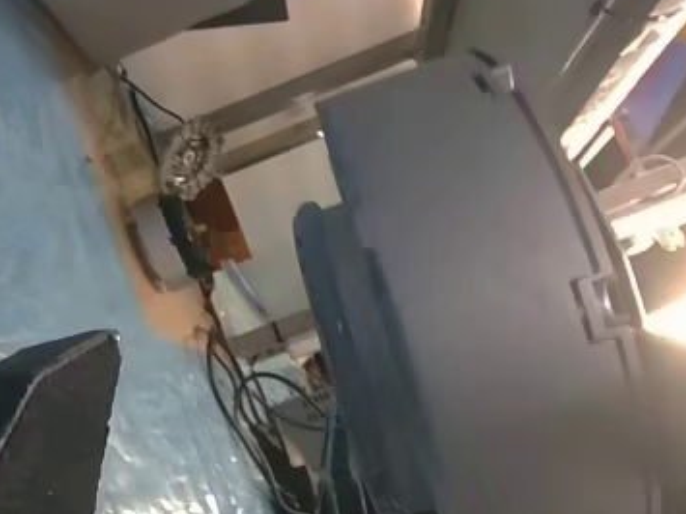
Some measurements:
Query: Which object has the greater depth, the spot at pixel column 536, row 377 or the spot at pixel column 12, row 180?
Result: the spot at pixel column 12, row 180
Query: Which object has the greater depth, the spot at pixel column 49, row 406 or the spot at pixel column 26, row 93?
Result: the spot at pixel column 26, row 93
Query: Which object has the greater depth, the spot at pixel column 190, row 136 or the spot at pixel column 95, row 464?
Result: the spot at pixel column 190, row 136
Query: please estimate depth for the spot at pixel column 578, row 435
Result: 9.3 cm
Query: how far away is the spot at pixel column 49, row 406 from the spot at pixel column 536, row 377
Result: 5.7 cm
